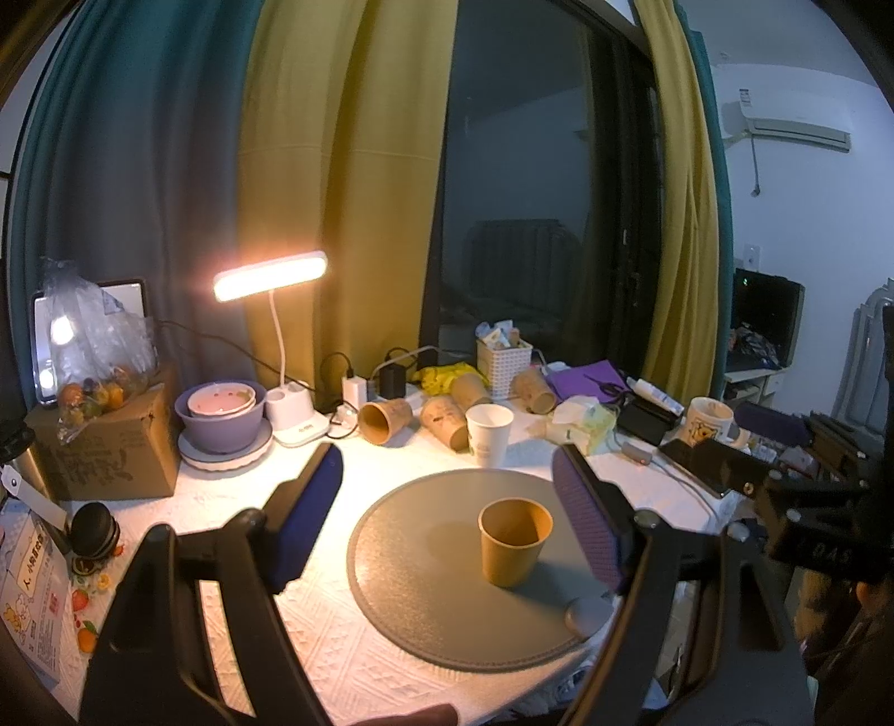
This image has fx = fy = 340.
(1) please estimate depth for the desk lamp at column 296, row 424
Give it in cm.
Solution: Roughly 56.1 cm from the viewpoint.
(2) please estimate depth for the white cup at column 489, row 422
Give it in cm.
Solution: Roughly 51.8 cm from the viewpoint.
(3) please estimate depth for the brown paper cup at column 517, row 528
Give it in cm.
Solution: Roughly 32.0 cm from the viewpoint.
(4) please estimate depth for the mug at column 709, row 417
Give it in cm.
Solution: Roughly 46.3 cm from the viewpoint.
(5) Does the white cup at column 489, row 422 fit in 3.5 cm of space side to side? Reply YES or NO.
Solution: NO
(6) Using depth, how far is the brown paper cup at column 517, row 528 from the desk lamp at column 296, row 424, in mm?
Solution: Close to 419 mm.
